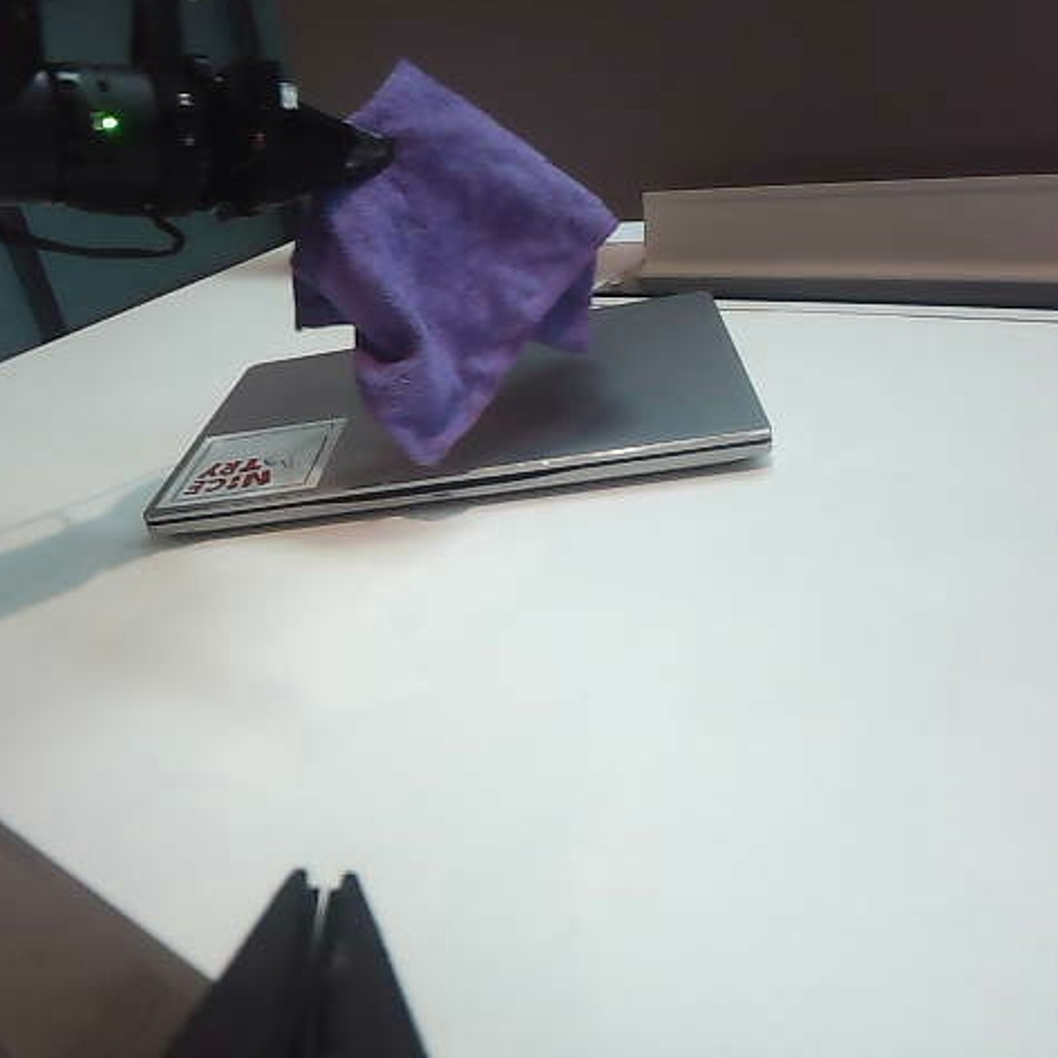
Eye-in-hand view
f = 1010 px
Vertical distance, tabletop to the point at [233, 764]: 0.0 centimetres
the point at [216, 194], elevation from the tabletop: 17.2 centimetres
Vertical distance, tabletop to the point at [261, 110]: 20.1 centimetres
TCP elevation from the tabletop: 15.8 centimetres
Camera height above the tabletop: 23.2 centimetres
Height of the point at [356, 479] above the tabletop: 2.0 centimetres
